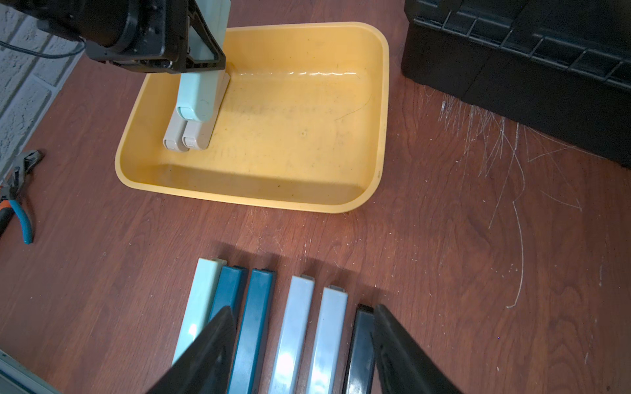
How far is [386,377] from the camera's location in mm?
75

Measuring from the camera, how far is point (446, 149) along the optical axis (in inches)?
11.85

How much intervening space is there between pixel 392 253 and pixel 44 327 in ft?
1.63

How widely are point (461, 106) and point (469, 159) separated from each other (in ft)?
0.25

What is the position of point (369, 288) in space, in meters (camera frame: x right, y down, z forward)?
(0.076, 0.107, 0.270)

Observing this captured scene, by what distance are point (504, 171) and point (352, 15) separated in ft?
1.12

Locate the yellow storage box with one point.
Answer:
[239,198]

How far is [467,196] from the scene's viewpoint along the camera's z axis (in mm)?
280

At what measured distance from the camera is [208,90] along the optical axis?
0.26 m

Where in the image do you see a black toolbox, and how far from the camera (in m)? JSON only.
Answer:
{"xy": [512, 68], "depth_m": 0.237}

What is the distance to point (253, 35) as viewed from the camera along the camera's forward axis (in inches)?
13.28

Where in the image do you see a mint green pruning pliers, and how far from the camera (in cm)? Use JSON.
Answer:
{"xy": [198, 92], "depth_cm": 24.6}

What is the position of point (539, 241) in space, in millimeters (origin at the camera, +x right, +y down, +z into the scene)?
(268, 50, 254)

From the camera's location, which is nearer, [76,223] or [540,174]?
[540,174]

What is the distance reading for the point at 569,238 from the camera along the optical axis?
0.25 meters

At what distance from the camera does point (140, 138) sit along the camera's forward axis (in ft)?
1.08

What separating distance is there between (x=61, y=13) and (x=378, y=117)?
10.69 inches

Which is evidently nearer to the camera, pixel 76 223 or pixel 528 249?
pixel 528 249

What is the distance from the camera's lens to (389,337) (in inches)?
2.90

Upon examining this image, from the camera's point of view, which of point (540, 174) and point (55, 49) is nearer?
point (540, 174)
